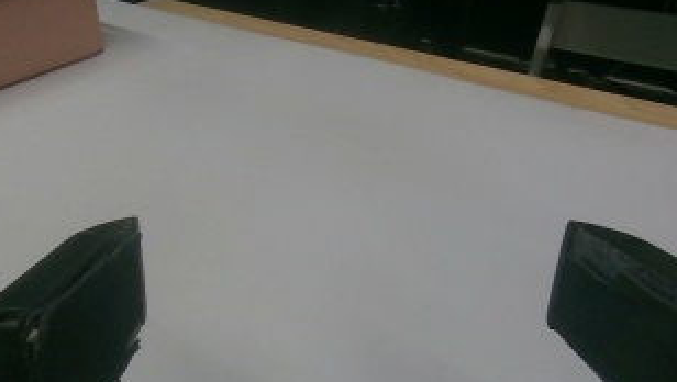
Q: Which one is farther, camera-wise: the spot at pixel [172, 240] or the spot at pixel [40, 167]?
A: The spot at pixel [40, 167]
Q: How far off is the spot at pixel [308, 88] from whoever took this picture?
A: Approximately 0.414m
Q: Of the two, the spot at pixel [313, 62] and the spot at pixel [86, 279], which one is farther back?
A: The spot at pixel [313, 62]
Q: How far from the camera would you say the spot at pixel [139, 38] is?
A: Approximately 0.509m
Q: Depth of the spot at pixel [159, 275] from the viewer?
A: Approximately 0.229m
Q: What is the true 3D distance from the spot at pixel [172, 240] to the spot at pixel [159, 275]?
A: Approximately 0.026m
